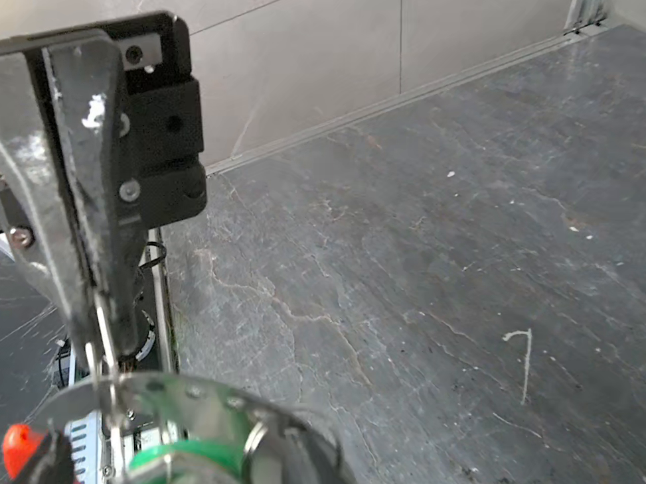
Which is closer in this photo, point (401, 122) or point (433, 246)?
point (433, 246)

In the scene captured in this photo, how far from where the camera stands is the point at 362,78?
0.76m

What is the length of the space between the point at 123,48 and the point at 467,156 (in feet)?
1.85

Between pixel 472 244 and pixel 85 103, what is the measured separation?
1.668ft

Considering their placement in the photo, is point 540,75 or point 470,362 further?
point 540,75

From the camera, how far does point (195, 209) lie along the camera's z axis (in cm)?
16.3

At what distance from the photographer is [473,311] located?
0.51 metres

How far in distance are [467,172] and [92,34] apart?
1.844 feet

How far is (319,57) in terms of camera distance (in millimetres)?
706

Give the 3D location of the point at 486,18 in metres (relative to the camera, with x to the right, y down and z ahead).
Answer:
(0.239, -0.327, 0.781)

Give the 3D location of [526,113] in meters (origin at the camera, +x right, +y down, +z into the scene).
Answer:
(0.245, -0.159, 0.677)

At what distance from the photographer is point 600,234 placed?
556 mm

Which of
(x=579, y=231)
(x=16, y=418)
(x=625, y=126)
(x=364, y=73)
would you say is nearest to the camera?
(x=16, y=418)

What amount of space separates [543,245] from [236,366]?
0.34 metres

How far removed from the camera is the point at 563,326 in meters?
0.50

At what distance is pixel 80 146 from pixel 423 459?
16.17 inches

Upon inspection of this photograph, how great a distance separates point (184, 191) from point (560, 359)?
0.42 m

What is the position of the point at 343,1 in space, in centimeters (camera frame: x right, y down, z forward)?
(2.6, -32.7, 66.2)

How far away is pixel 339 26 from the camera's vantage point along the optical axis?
685 millimetres

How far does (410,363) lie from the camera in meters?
0.48

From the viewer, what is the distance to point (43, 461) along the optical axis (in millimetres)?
74

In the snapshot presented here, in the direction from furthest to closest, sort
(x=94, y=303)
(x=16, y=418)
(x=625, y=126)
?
(x=625, y=126) → (x=16, y=418) → (x=94, y=303)

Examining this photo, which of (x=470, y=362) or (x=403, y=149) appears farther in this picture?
(x=403, y=149)
